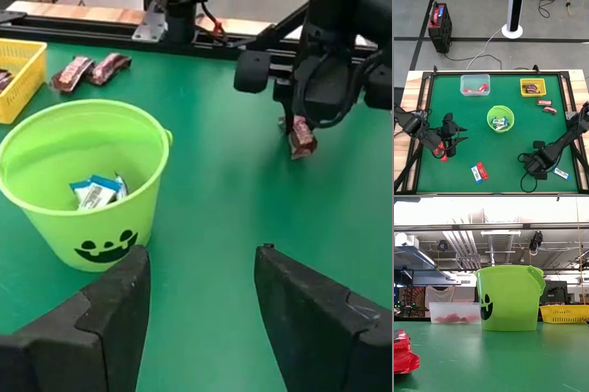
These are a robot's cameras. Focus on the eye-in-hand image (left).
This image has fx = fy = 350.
Operator: How far left/right must the TCP travel to sit in line with the bar @ (301, 138)?
Robot: right by 15.2 centimeters
Operator: Estimate how much forward motion is left before the fingertips draw level with the bar @ (301, 138).
Robot: roughly 34.8 centimeters
